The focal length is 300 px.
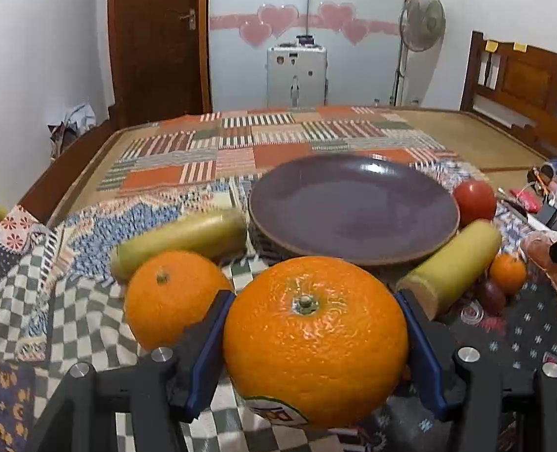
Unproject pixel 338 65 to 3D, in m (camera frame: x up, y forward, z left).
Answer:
(1.178, 1.953, -0.410)

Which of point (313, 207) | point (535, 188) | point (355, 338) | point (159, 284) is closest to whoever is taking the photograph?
point (355, 338)

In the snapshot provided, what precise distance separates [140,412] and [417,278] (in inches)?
6.41

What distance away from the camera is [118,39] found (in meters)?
2.012

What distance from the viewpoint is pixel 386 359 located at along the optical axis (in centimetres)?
7.6

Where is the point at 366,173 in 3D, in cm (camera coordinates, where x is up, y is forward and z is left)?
(5.9, 32.2, -9.8)

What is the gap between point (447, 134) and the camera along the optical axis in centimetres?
107.3

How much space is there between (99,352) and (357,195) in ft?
0.879

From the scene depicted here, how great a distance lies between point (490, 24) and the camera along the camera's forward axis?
106.3 cm

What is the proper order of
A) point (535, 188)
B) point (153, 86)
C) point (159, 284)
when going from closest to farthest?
1. point (159, 284)
2. point (535, 188)
3. point (153, 86)

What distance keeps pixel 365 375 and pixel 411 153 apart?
0.943 metres

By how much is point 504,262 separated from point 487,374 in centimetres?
16.9

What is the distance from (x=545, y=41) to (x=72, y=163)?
196.6 centimetres

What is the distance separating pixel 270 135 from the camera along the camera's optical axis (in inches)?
39.50

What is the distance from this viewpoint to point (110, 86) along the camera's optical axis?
2.231m

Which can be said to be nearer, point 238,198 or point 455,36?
point 238,198

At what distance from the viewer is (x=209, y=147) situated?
3.092ft

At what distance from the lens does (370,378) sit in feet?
0.236

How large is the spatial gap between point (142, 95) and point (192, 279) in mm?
2789

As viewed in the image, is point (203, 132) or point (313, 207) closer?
point (313, 207)

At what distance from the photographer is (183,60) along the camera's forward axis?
2248mm

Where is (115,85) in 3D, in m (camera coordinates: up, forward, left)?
(1.246, 2.248, 1.525)
